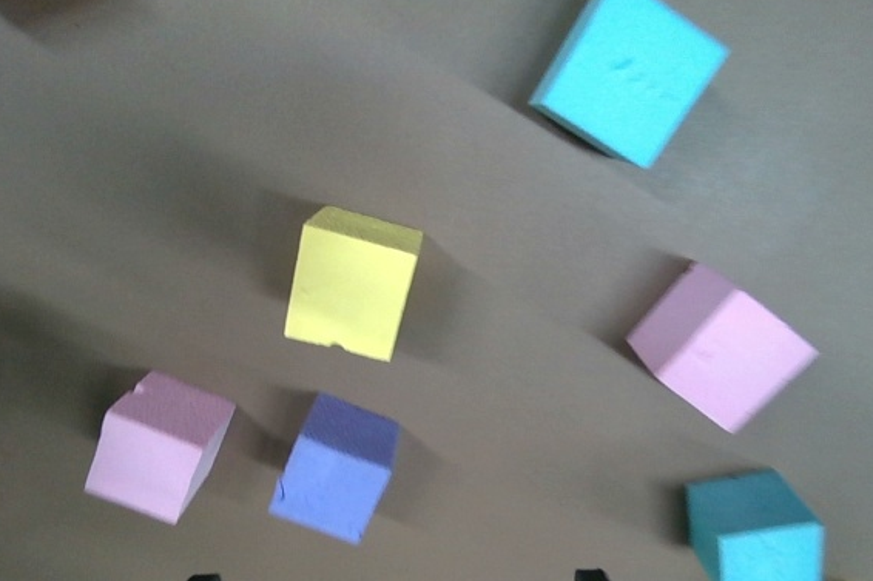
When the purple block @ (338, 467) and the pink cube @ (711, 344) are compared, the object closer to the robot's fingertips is the purple block.
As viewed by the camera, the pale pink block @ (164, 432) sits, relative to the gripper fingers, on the left.
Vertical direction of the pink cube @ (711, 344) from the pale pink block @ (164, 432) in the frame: up
